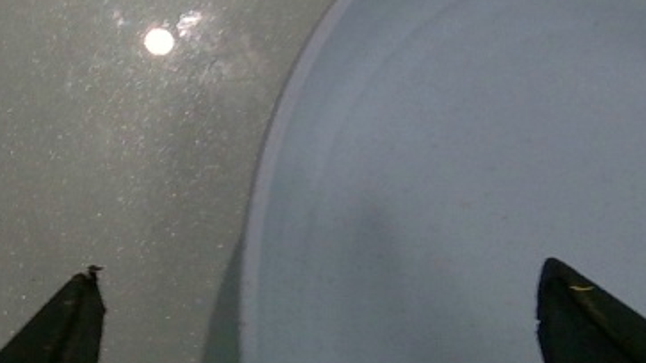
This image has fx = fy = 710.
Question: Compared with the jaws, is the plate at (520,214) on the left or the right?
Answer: For the plate at (520,214), it's right.

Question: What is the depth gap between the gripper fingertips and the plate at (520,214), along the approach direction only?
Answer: 3.5 centimeters in the pointing direction.

